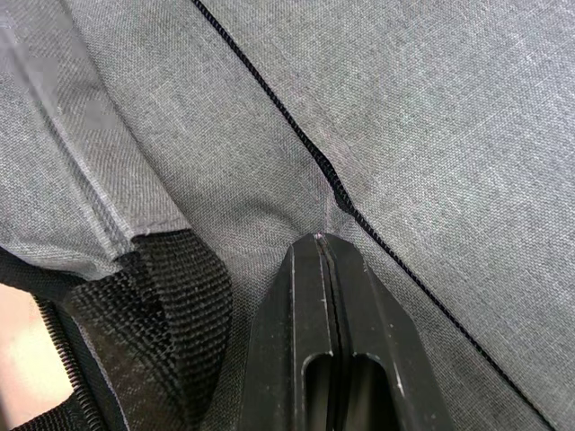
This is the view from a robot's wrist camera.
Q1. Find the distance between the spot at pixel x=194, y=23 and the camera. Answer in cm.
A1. Approximately 9.6 centimeters.

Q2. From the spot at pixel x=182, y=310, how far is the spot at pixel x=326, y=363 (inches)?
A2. Somewhere around 1.1 inches.

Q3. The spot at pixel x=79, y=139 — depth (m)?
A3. Somewhere near 0.085 meters.

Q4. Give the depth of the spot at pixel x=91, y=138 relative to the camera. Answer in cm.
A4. Around 8.7 centimeters.

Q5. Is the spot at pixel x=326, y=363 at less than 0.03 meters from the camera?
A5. Nope

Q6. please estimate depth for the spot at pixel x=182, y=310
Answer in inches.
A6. Roughly 2.7 inches from the viewpoint.

